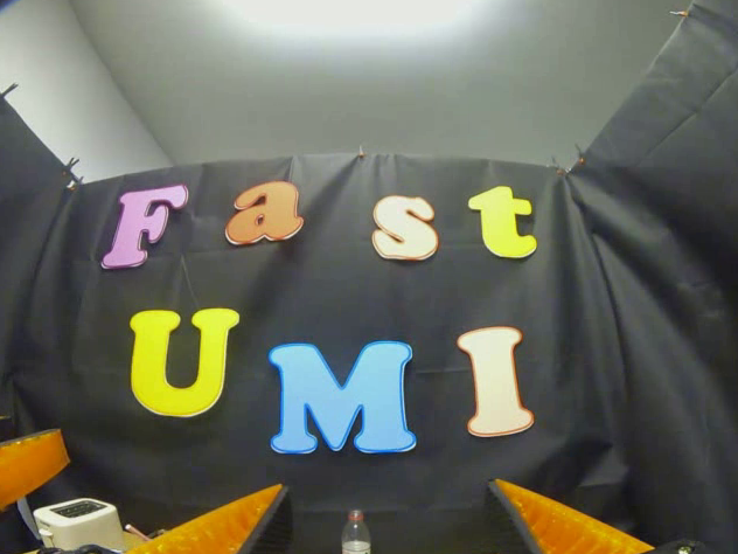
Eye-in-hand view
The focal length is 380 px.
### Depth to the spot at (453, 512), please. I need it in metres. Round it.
It's 0.68 metres away.

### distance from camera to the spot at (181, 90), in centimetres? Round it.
Close to 206 centimetres.

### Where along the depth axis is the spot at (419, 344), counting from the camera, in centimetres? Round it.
Roughly 90 centimetres from the viewpoint.

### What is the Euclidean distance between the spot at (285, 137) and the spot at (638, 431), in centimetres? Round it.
I'd say 287 centimetres.

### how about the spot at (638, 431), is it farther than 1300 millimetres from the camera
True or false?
False

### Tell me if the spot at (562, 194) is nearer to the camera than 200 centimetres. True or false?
True

